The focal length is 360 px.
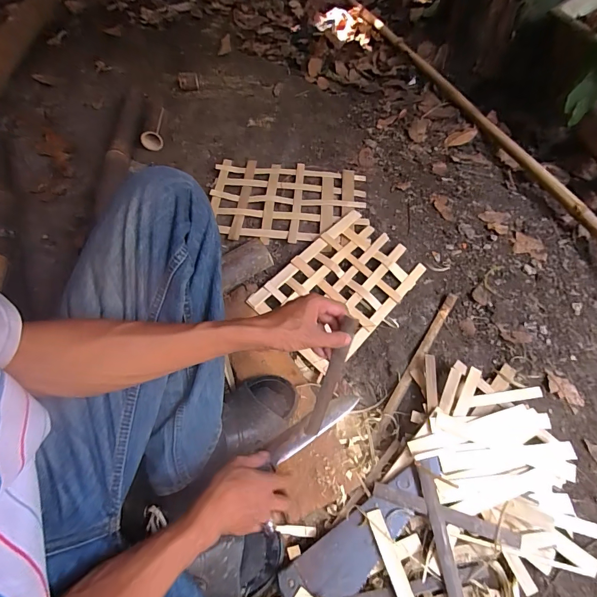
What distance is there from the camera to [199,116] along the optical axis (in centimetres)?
106.4

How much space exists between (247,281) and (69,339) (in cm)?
46.3

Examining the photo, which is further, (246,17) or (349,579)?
(246,17)

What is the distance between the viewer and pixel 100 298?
41.5 centimetres

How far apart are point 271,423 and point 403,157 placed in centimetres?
82.9

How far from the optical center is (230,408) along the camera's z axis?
2.014 feet

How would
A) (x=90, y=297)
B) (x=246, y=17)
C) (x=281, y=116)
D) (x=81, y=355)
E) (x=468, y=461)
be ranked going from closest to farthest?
(x=81, y=355) → (x=90, y=297) → (x=468, y=461) → (x=281, y=116) → (x=246, y=17)

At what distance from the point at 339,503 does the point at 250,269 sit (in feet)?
1.569

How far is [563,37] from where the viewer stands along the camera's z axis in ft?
3.524

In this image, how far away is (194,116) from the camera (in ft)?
3.475

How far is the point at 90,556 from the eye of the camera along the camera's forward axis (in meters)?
0.361

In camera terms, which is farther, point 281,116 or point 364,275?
point 281,116

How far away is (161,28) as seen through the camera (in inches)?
51.76

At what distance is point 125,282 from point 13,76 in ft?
3.986

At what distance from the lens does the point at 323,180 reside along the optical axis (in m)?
0.955

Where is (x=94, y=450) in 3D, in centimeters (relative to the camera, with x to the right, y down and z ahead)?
(-22.2, 16.5, 39.4)

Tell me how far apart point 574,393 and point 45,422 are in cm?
83.9

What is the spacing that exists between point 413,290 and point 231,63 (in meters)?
0.978

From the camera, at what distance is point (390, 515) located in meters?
0.564

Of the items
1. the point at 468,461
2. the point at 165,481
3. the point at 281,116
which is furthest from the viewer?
the point at 281,116

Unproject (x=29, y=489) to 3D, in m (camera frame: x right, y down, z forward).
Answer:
(-0.243, 0.173, 0.328)

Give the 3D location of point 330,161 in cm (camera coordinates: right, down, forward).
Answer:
(8.9, -37.8, 99.9)

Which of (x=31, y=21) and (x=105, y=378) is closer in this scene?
(x=105, y=378)
